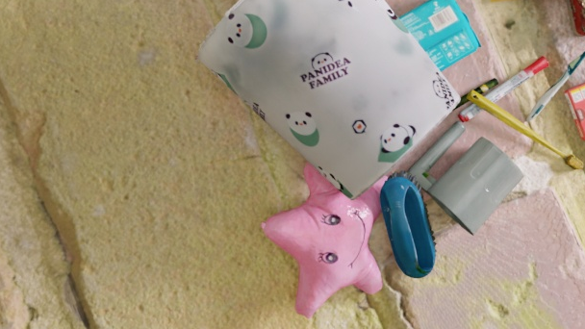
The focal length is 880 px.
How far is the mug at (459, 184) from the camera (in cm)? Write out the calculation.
Edges: (434, 144), (499, 205)
Physical size parallel to the image plane ≈ 11.8 cm
Size in the image = sqrt((499 - 434)^2 + (205 - 144)^2) = 89 px
Distance = focal length * physical size / size in the image = 880 * 11.8 / 89 = 116.7 cm
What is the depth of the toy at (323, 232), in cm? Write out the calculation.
Edges: (307, 164), (307, 318)
Physical size parallel to the image plane ≈ 19.5 cm
Size in the image = 318 - 164 = 154 px
Distance = focal length * physical size / size in the image = 880 * 19.5 / 154 = 111.4 cm
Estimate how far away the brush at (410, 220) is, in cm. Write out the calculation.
Edges: (393, 175), (423, 277)
Physical size parallel to the image plane ≈ 13.6 cm
Size in the image = sqrt((423 - 393)^2 + (277 - 175)^2) = 106 px
Distance = focal length * physical size / size in the image = 880 * 13.6 / 106 = 112.9 cm
